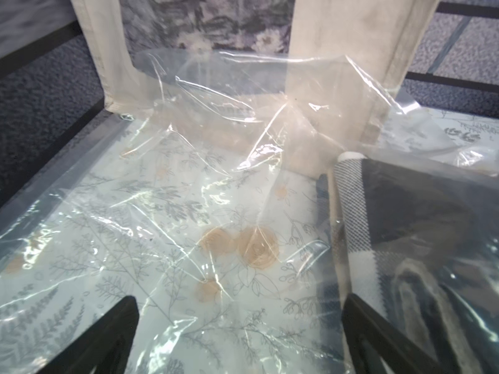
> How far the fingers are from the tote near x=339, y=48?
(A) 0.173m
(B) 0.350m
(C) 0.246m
A
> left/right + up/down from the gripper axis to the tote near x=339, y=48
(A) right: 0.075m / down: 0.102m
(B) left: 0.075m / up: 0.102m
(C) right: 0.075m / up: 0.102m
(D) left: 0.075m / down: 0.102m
C
